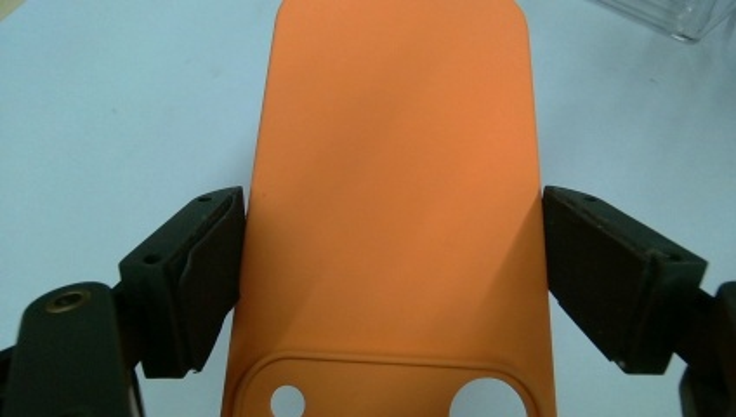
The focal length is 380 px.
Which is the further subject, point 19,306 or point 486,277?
point 19,306

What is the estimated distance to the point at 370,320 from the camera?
83 mm

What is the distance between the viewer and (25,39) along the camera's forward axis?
9.50 inches

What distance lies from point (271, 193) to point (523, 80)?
71 mm

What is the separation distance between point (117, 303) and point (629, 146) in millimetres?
260

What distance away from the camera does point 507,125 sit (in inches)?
3.73

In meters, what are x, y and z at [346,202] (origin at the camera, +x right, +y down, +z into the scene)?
(-0.005, -0.002, 0.090)

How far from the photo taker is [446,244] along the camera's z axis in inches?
3.43

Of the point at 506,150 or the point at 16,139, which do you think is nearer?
the point at 506,150

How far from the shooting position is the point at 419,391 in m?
0.078

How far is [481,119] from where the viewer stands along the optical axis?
95mm

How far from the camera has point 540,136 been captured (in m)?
0.225

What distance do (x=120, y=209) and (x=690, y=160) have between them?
1.079 ft

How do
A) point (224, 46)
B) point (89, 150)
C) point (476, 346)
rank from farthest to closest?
point (224, 46) > point (89, 150) > point (476, 346)

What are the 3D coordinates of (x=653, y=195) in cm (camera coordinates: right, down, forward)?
(16.4, -0.8, 21.4)

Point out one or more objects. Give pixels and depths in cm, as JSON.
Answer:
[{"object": "case", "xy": [391, 174], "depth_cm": 9.1}]

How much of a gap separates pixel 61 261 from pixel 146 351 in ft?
0.590

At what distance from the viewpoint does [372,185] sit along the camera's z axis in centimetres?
9.1
